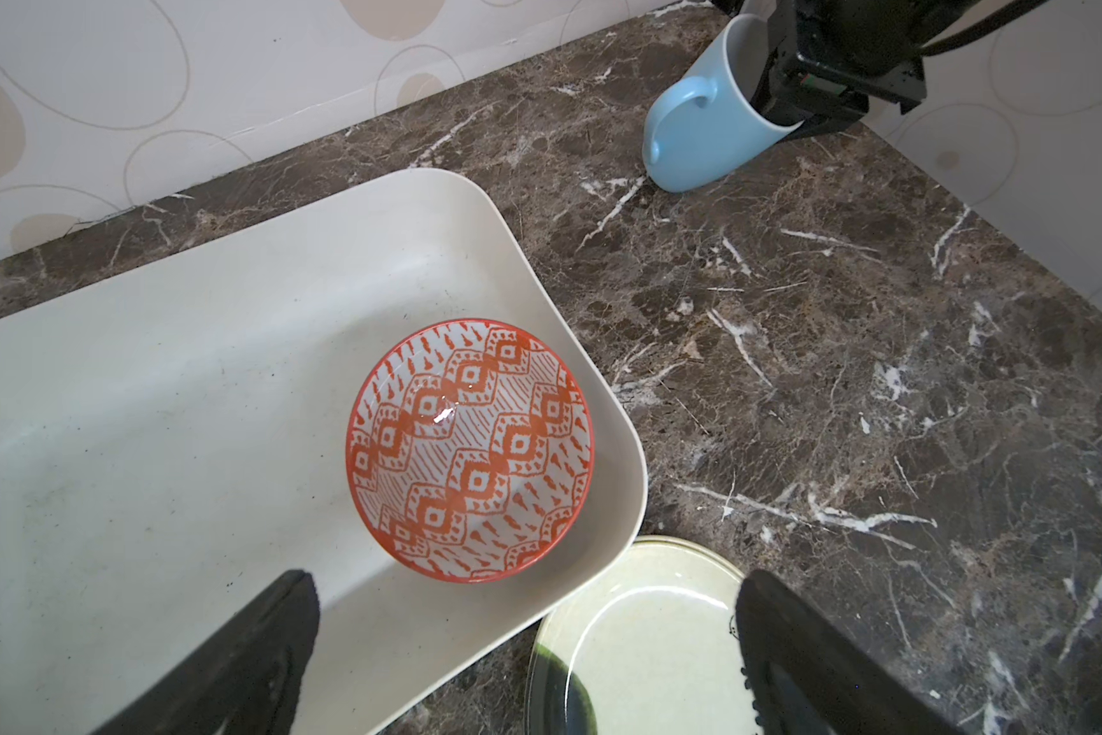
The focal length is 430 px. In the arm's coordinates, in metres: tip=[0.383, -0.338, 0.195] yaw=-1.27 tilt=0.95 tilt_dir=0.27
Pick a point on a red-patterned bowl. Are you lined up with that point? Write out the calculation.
Red-patterned bowl: pixel (469, 457)
Going straight down, the gripper lands at: (511, 597)
Gap right in the image: about -0.025 m
Gap up in the image: about 0.067 m
Image right, in the arm's axes = (cos(yaw), sin(yaw)) = (cos(-1.27), sin(-1.27)) = (0.296, -0.955)
Image up, in the arm's axes = (-sin(yaw), cos(yaw)) = (0.955, 0.296)
Move = gap right * image right + gap up * image up = -0.025 * (0.296, -0.955) + 0.067 * (0.955, 0.296) = (0.057, 0.044) m
Target = tip + move = (0.383, -0.338) + (0.057, 0.044) = (0.440, -0.294) m
Distance to move = sqrt(0.057^2 + 0.044^2) = 0.072 m
Lined up (within 0.02 m)? 0.072 >= 0.02, so no
